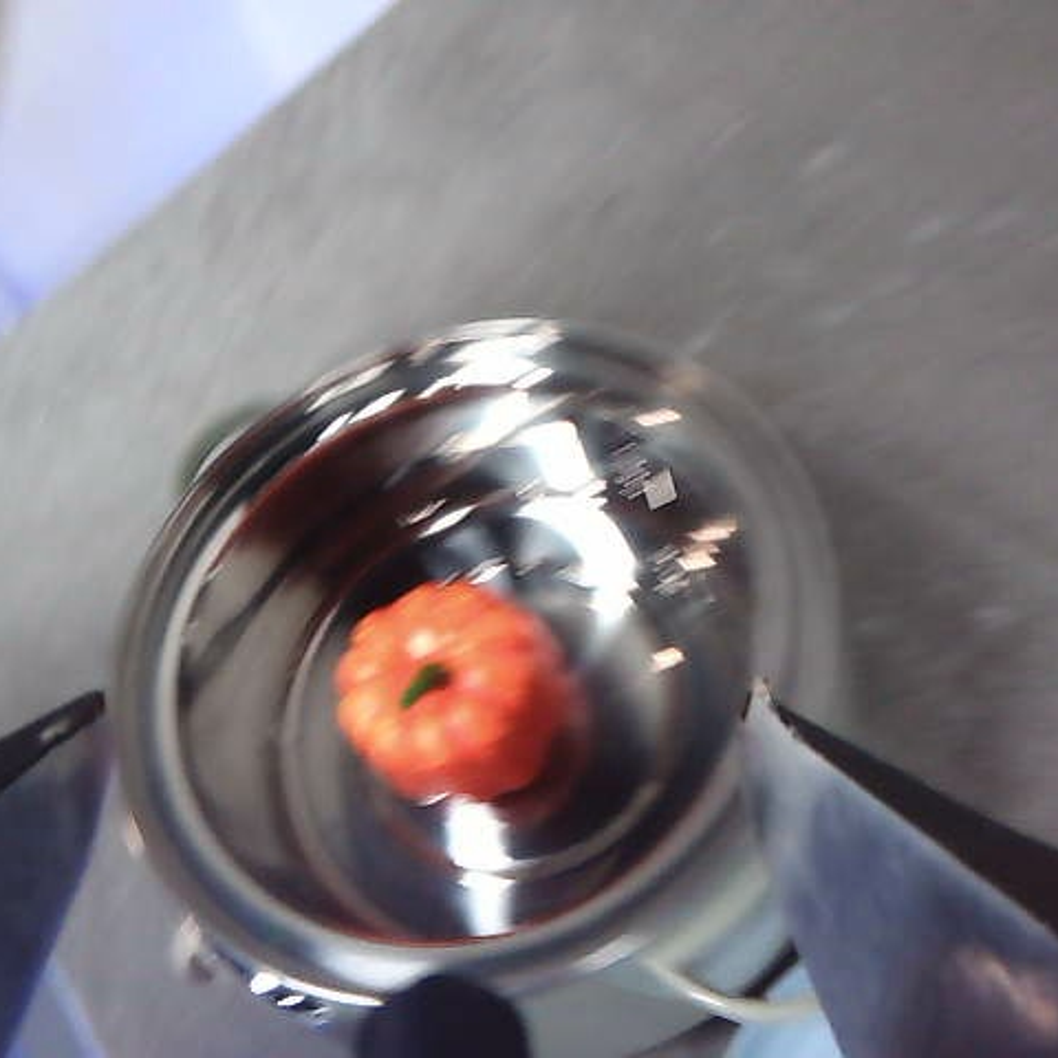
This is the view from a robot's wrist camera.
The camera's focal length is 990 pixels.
Query: Would the pumpkin go between two walls 10 cm apart? Reply YES or NO.
Result: YES
Query: Can you tell how far the pumpkin is from the camera?
Result: 33.3 cm
